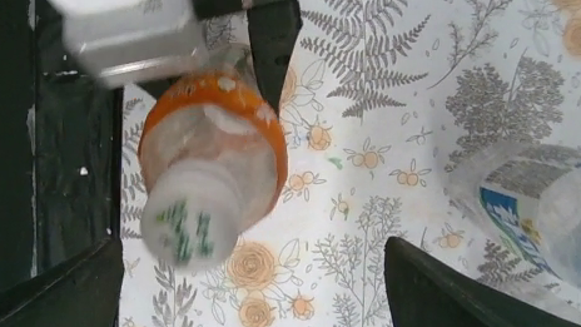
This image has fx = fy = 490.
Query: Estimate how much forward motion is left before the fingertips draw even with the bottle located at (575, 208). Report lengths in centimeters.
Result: 6.6
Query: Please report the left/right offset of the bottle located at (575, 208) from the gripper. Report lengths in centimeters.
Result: right by 15.8
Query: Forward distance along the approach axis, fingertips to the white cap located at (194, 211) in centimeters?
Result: 0.7
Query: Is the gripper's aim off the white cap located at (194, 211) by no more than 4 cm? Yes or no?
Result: Yes.
